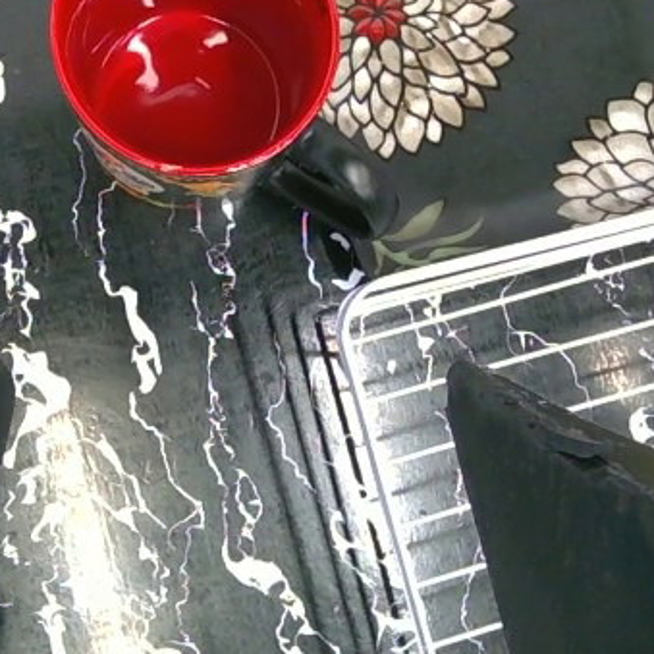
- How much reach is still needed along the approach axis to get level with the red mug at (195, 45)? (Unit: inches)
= 9.5
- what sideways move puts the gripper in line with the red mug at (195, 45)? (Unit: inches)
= left 0.9
